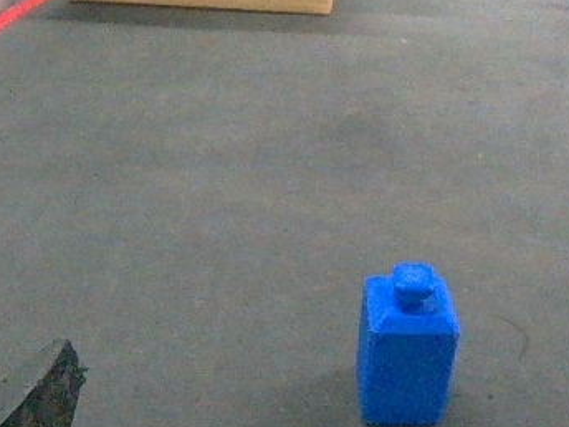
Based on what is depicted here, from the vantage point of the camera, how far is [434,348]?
0.33 metres

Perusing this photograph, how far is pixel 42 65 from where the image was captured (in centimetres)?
89.0

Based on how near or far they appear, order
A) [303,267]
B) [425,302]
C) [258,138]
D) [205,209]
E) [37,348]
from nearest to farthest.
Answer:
1. [425,302]
2. [37,348]
3. [303,267]
4. [205,209]
5. [258,138]

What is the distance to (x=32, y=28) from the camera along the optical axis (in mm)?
1034

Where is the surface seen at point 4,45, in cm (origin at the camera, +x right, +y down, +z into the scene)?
(-39.3, -23.6, 95.8)

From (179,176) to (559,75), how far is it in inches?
22.77

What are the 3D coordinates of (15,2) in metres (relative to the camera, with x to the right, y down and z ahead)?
(-0.464, -0.365, 1.179)

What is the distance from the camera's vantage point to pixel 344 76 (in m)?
0.87

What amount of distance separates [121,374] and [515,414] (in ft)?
0.75

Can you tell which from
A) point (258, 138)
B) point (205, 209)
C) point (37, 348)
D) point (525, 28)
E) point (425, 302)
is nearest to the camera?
point (425, 302)

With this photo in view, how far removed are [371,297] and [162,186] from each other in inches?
11.98

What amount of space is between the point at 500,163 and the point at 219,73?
389mm

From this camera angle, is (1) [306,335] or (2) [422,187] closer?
(1) [306,335]

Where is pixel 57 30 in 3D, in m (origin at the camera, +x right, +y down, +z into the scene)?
(-0.343, -0.276, 1.028)

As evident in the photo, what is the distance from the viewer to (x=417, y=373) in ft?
1.13

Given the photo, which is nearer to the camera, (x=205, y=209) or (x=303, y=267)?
(x=303, y=267)

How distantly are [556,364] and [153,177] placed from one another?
38.1 centimetres

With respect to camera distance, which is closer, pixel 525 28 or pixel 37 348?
pixel 37 348

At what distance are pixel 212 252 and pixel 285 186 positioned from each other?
4.79 inches

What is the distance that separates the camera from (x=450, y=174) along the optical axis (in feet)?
2.07

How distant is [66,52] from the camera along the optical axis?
37.05 inches

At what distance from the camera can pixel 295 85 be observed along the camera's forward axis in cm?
83.7

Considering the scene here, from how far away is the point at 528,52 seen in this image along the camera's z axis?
3.247ft
